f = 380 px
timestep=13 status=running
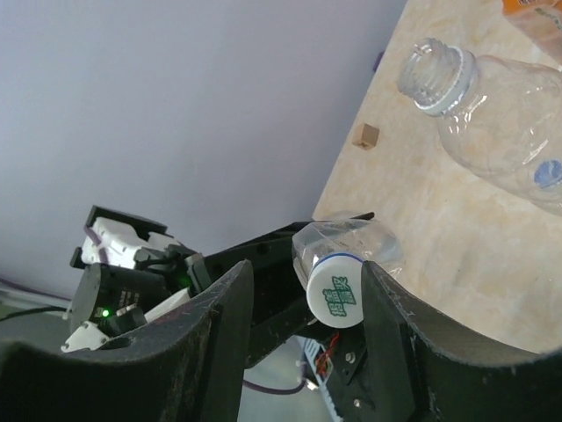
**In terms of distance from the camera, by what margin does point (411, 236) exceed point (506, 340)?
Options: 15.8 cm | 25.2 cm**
15.8 cm

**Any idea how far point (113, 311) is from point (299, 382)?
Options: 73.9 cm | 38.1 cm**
38.1 cm

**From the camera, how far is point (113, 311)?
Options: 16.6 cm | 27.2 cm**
27.2 cm

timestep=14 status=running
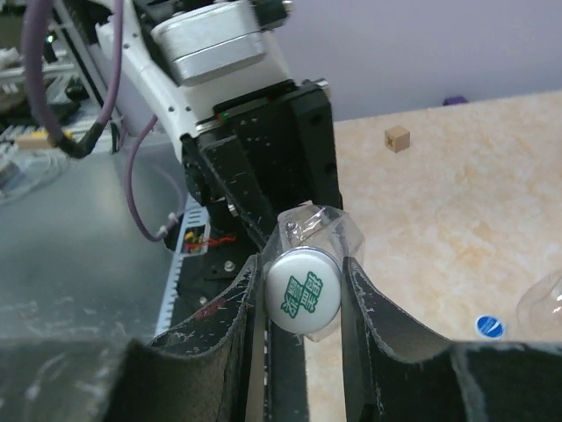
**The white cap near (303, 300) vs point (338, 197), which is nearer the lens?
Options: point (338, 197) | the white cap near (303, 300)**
the white cap near (303, 300)

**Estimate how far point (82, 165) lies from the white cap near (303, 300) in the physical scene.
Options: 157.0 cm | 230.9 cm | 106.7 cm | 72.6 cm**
72.6 cm

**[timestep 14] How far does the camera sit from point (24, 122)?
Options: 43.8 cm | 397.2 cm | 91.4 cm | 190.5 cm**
91.4 cm

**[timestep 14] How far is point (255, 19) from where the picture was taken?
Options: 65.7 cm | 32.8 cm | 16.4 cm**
16.4 cm

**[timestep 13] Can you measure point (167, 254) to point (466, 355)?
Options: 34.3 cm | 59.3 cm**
34.3 cm

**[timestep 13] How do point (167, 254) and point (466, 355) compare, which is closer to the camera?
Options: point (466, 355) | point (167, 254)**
point (466, 355)

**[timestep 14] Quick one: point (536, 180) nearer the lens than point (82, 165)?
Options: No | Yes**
Yes

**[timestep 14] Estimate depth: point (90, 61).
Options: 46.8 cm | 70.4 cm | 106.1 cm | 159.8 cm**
70.4 cm

